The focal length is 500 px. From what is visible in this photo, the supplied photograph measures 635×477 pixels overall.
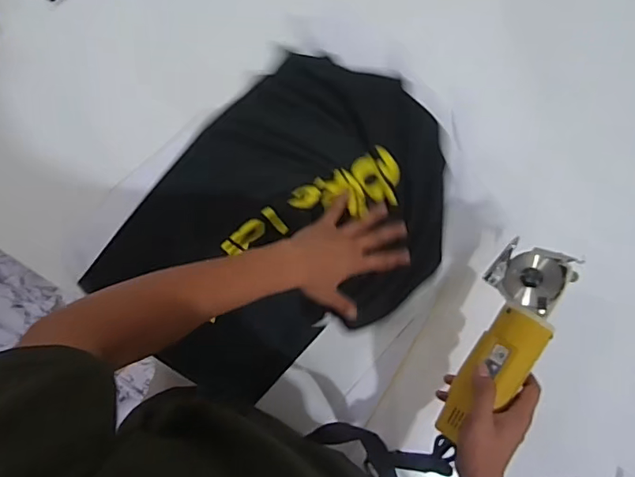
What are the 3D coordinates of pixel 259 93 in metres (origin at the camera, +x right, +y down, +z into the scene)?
(-0.074, -0.184, 0.631)

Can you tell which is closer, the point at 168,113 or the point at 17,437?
the point at 17,437

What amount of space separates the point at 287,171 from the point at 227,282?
8.18 inches

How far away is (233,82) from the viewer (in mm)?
709

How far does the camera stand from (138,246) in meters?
0.632

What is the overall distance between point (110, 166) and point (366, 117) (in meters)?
0.374

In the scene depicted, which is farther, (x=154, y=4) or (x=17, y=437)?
(x=154, y=4)

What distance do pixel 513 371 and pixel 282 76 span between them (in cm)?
45.1

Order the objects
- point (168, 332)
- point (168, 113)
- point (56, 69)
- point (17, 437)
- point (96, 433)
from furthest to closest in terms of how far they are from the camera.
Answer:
point (168, 113), point (56, 69), point (168, 332), point (96, 433), point (17, 437)

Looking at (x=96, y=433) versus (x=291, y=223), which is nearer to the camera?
(x=96, y=433)

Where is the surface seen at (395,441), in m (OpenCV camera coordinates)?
(0.106, 0.276, 0.675)

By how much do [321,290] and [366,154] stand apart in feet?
0.643

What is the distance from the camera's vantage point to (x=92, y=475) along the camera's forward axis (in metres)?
0.264

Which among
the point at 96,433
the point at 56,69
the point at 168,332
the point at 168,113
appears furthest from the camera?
the point at 168,113

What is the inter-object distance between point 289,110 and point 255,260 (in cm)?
23.2

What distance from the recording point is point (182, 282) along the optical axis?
1.533ft

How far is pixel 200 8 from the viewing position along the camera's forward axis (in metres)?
0.672

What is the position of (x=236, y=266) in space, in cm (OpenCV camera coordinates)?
(-8.2, 2.8, 50.3)

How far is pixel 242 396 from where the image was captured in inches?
25.20

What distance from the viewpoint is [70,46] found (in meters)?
0.647

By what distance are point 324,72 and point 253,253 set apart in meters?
0.283

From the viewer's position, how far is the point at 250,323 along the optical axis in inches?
25.34

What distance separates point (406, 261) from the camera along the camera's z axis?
64.6 centimetres
